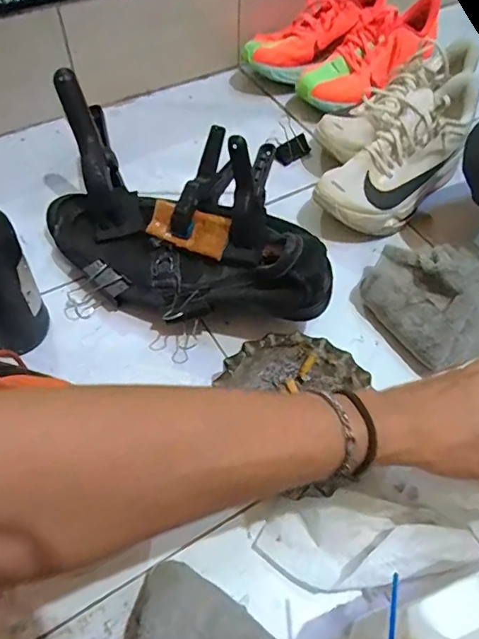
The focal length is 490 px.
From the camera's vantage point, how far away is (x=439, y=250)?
0.502m

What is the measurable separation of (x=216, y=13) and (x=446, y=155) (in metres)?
0.393

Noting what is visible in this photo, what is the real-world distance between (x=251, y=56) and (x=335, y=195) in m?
0.297

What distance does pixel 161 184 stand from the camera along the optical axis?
63.3 centimetres

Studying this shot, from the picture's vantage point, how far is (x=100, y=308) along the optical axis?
51.6cm

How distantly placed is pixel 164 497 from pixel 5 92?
0.641m

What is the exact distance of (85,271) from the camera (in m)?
0.515

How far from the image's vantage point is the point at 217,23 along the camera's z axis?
71.5 centimetres

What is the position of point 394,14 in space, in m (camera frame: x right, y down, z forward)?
(0.221, -0.435, 0.686)

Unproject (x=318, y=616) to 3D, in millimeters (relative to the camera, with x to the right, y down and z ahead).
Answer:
(60, 225, 376)

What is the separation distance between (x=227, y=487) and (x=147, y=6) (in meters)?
0.656

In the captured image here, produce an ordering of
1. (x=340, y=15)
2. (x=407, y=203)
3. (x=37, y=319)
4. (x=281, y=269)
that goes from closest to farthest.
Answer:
(x=281, y=269) → (x=37, y=319) → (x=407, y=203) → (x=340, y=15)

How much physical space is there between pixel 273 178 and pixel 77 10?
1.081 ft

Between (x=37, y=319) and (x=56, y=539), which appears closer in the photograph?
(x=56, y=539)

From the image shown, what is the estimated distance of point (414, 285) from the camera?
1.636 feet

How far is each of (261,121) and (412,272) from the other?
0.350m

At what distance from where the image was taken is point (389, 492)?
16.35 inches

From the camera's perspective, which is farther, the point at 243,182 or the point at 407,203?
the point at 407,203

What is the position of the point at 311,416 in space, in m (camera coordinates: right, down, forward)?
(0.040, 0.053, 0.269)

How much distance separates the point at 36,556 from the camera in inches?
7.81

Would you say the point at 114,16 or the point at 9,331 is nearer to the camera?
the point at 9,331

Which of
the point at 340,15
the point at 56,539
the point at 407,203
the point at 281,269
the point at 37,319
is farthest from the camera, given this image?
the point at 340,15

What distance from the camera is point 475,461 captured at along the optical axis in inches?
12.11
